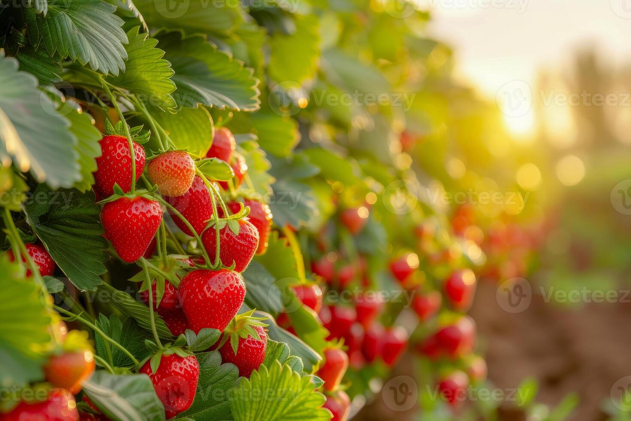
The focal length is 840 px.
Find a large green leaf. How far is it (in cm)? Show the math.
Position in the image: (209, 74)
Opposite edges: (156, 36), (258, 108)
Apparent size = sqrt((258 - 156)**2 + (108 - 36)**2) = 125 px
Actual size ~ 8.3 cm
Depth = focal length * actual size / apparent size = 840 * 8.3 / 125 = 55.8 cm
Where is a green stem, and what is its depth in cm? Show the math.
Position in the image: (127, 130)
Opposite edges: (101, 77), (134, 192)
Apparent size = sqrt((134 - 101)**2 + (192 - 77)**2) = 120 px
Actual size ~ 6.6 cm
Depth = focal length * actual size / apparent size = 840 * 6.6 / 120 = 46.2 cm
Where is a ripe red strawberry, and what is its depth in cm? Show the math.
Position in the image: (131, 225)
Opposite edges: (123, 260), (139, 196)
Apparent size = sqrt((139 - 123)**2 + (260 - 196)**2) = 66 px
Actual size ~ 3.6 cm
Depth = focal length * actual size / apparent size = 840 * 3.6 / 66 = 45.8 cm
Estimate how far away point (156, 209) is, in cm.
46.1
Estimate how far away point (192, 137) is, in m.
0.530
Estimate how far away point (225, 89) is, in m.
0.547
